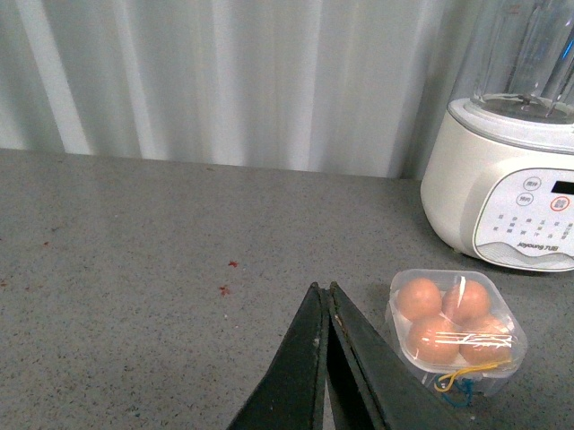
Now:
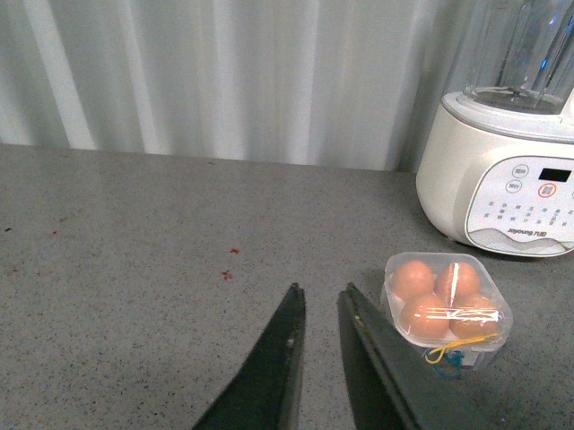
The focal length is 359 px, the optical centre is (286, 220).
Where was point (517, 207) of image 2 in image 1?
[528, 220]
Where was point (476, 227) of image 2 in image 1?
[485, 240]
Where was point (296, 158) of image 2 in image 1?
[297, 164]
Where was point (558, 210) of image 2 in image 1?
[570, 225]
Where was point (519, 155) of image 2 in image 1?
[531, 167]
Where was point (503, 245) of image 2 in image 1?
[512, 259]
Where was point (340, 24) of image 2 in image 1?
[343, 27]
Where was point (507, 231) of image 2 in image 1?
[517, 245]
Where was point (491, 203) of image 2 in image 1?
[500, 216]
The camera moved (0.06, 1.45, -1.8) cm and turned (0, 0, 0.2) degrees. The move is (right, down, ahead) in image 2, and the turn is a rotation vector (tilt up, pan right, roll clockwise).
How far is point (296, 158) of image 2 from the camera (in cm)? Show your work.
In image 1: (297, 164)
Lens distortion: small
With the camera's turn undone = (297, 164) rotated by (0, 0, -0.2) degrees = (297, 164)
Disparity in y = 164 - 158 = 6 px, too small to triangulate
Depth ~ 71.8 cm
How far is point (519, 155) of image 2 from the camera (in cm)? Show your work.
In image 1: (531, 167)
Lens distortion: small
With the camera's turn undone = (531, 167) rotated by (0, 0, -0.2) degrees = (531, 166)
Disparity in x = 531 - 519 = 12 px
Pixels from centre = 531 - 286 = 245 px
Depth = (focal length * move right - pixels from centre * move ahead) / disparity = (359 * 0.06 - 245 * (-1.8)) / 12 = (21.54 - (-441)) / 12 = 462.54 / 12 = 38.5 cm
